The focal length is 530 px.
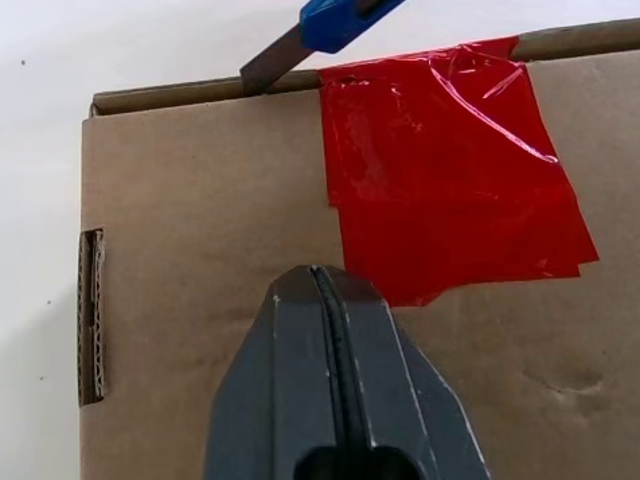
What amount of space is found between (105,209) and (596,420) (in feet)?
0.334

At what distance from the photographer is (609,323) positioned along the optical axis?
10.3 centimetres

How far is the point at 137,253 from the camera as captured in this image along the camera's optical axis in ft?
0.340

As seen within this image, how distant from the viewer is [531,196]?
11.1cm

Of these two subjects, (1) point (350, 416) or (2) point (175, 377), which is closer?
(1) point (350, 416)

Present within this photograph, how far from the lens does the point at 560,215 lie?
0.362 feet

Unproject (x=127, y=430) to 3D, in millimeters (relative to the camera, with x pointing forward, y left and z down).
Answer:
(92, 34, 34)

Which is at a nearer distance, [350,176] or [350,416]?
[350,416]

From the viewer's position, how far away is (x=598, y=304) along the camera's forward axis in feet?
0.343

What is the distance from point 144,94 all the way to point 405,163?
0.063m

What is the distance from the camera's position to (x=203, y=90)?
123 millimetres

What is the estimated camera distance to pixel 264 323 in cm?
7.5

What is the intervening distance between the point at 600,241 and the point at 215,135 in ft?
0.268

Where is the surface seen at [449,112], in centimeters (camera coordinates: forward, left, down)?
(11.9, -2.8, -2.8)

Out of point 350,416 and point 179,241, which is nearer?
point 350,416

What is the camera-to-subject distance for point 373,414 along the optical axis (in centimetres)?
6.0

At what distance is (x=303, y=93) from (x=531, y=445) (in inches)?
3.31

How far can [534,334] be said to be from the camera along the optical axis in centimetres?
10.1

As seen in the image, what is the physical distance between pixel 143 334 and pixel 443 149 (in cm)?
7.2

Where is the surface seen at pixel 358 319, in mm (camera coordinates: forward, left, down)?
(72, -5, 11)
